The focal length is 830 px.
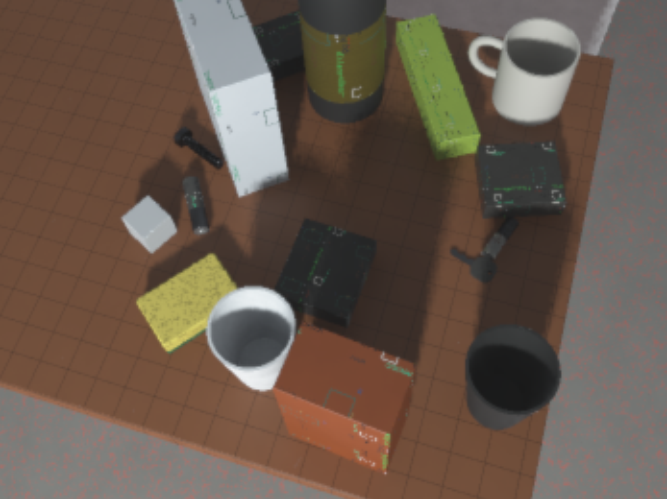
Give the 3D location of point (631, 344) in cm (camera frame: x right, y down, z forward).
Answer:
(58.4, 18.6, 167.3)

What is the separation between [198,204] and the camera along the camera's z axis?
0.89m

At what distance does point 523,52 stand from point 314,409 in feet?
1.64

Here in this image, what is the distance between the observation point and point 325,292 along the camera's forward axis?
82.7 cm

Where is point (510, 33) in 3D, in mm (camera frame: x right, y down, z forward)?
(187, -230, 881)

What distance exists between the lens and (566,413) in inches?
63.78

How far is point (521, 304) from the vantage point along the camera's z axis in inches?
33.26

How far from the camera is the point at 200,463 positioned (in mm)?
1601

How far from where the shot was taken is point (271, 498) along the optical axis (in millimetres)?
1570

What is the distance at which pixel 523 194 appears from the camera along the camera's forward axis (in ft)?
2.84

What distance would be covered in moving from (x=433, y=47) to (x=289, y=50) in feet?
0.54

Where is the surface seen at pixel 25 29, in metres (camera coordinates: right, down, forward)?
(-0.392, -0.280, 1.025)

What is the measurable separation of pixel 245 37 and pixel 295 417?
34.7cm

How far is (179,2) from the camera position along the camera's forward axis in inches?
30.65

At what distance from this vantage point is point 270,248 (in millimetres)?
881
